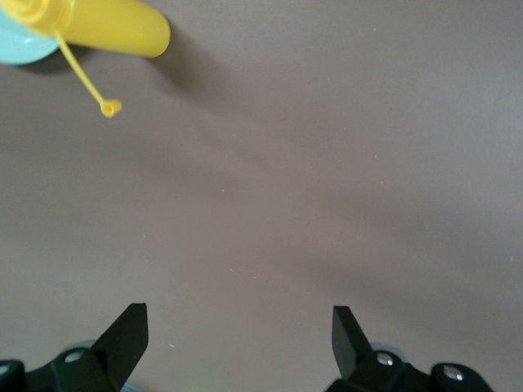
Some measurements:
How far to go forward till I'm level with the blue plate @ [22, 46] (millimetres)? 205
